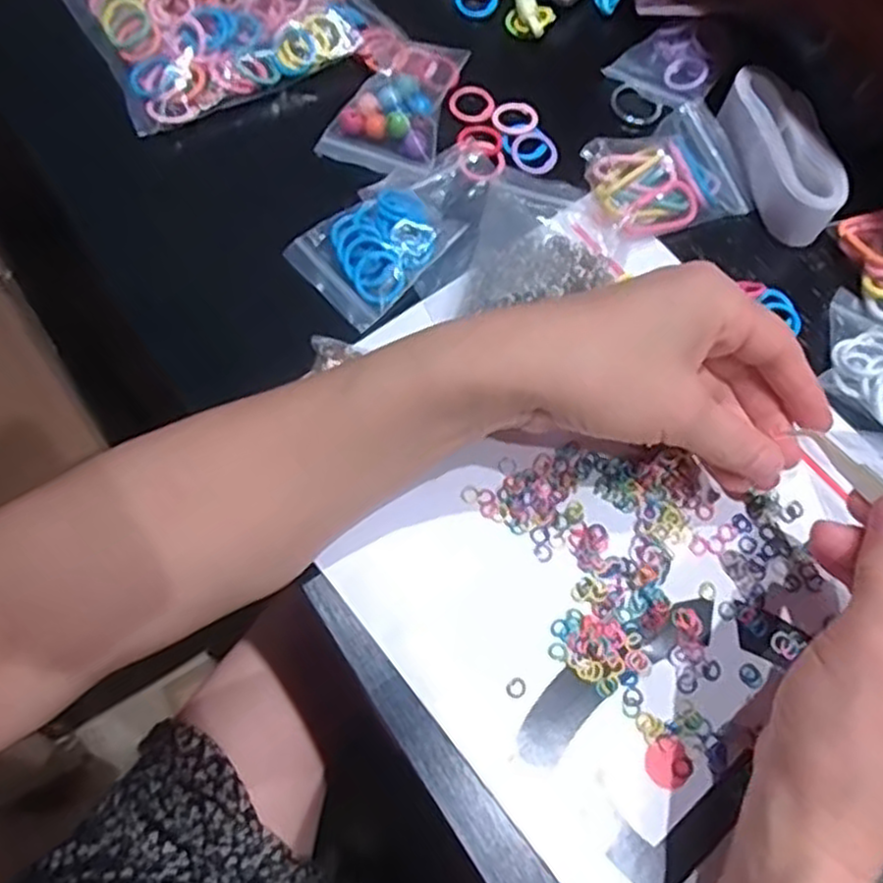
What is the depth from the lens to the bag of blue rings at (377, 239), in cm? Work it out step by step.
Edges: (323, 297), (478, 147)
Actual span across the view ≈ 10.9 cm
Apparent span = √((478 - 323)² + (297 - 147)²) = 216 px
Focal length ≈ 760 px
Depth = focal length × actual span / apparent span = 760 × 10.9 / 216 = 38.4 cm
